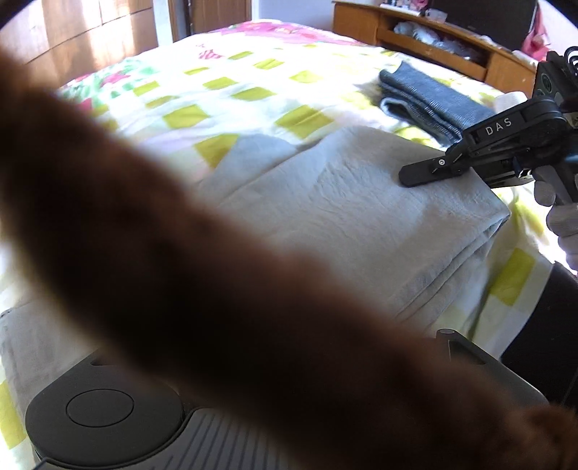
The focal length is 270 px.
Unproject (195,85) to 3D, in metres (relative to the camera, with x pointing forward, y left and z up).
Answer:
(0.411, 0.174, 0.303)

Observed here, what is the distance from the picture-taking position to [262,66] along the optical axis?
44.5 centimetres

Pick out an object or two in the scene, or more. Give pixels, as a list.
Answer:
- door (220, 14)

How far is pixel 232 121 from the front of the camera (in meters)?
0.31

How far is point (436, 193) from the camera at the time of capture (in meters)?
0.19

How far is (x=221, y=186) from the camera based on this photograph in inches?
8.46

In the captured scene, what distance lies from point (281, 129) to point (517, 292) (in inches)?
12.04

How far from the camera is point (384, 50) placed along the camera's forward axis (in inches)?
25.83

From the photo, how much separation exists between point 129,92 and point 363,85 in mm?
458

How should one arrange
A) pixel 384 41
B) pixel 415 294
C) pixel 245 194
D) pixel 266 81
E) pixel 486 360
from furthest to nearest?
1. pixel 384 41
2. pixel 266 81
3. pixel 245 194
4. pixel 415 294
5. pixel 486 360

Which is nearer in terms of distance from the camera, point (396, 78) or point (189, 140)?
point (189, 140)

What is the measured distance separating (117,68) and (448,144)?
3.257 feet

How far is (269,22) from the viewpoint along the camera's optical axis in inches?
38.50

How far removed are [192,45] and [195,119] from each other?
60.8 cm

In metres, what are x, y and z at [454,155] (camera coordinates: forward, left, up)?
(0.175, -0.129, 0.074)

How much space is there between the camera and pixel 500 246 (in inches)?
7.80

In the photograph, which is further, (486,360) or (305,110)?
(305,110)

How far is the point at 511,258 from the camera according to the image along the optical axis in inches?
7.30
